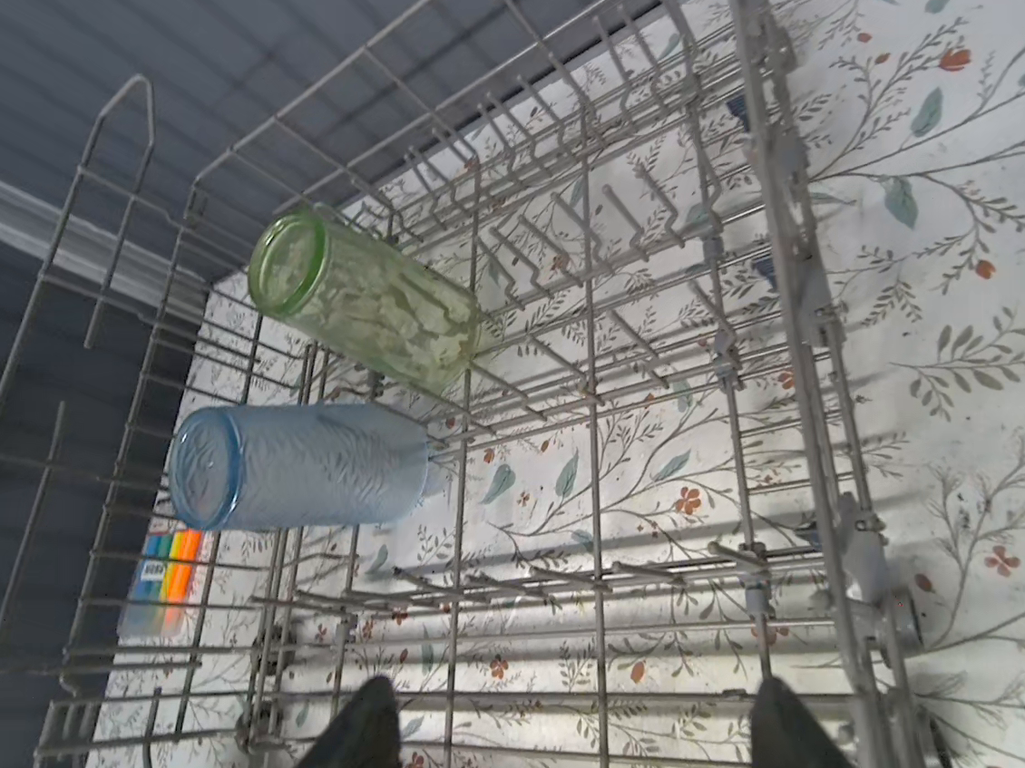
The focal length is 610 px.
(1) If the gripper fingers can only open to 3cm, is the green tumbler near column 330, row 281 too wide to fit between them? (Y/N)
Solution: Y
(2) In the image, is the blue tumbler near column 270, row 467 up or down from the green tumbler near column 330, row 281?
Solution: down
